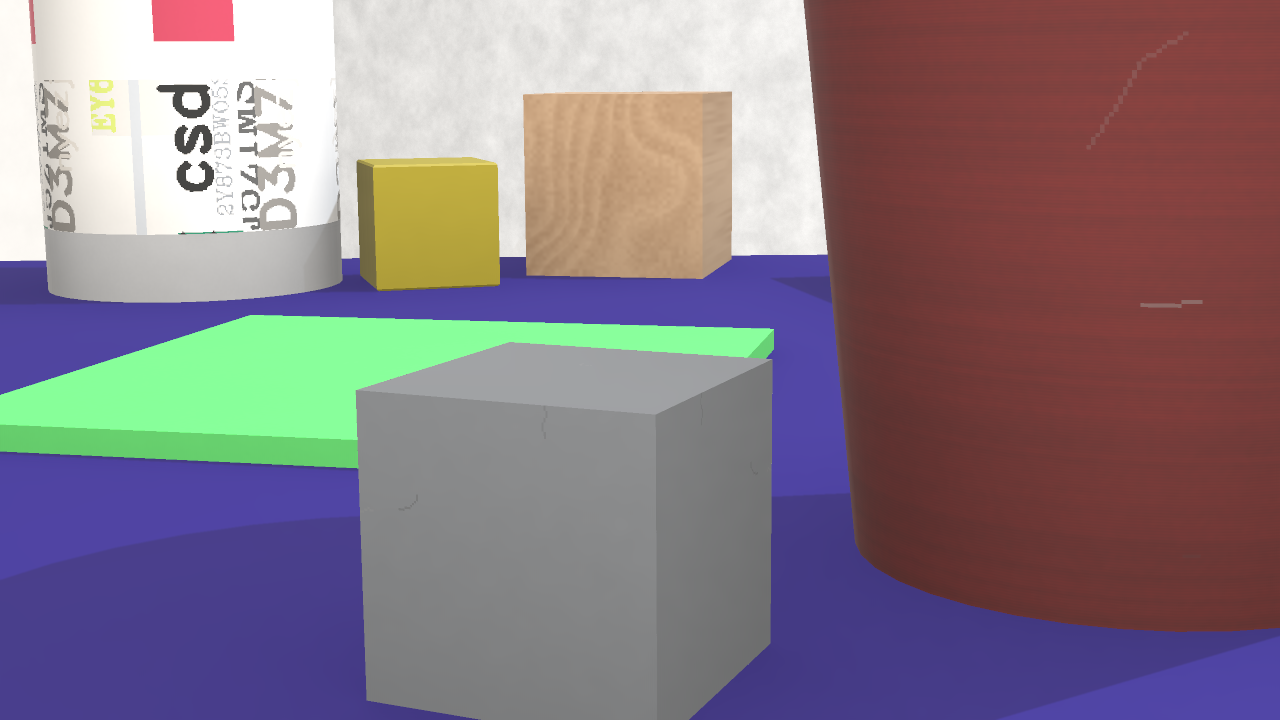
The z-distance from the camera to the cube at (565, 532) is 12.4cm.
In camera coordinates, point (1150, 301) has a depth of 14.2cm.
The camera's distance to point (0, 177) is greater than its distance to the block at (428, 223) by 273.7cm.
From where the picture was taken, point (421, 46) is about 337.7cm away.
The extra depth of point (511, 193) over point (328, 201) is 289.6cm.
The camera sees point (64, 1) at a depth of 36.4cm.
